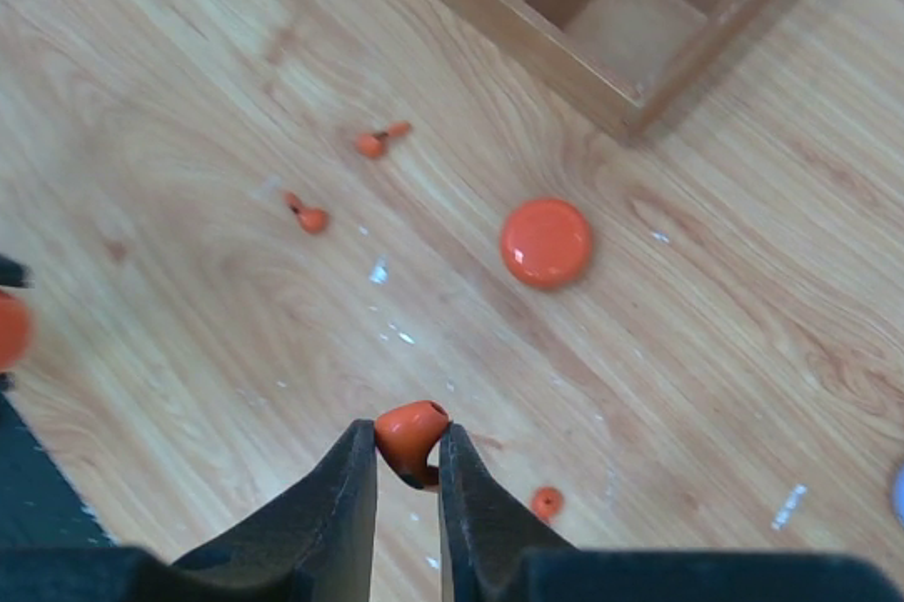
Along the viewing direction, how far away is the orange earbud seen at [411, 431]? Answer in inches. The orange earbud seen at [411, 431] is at a depth of 5.3 inches.
Give your best guess for how wide the orange disc seen at [547, 242] is. Answer in inches. Edge to edge, the orange disc seen at [547, 242] spans 1.9 inches.
The orange disc seen at [547, 242] — depth? Answer in inches. From where the picture was taken, the orange disc seen at [547, 242] is about 13.7 inches away.
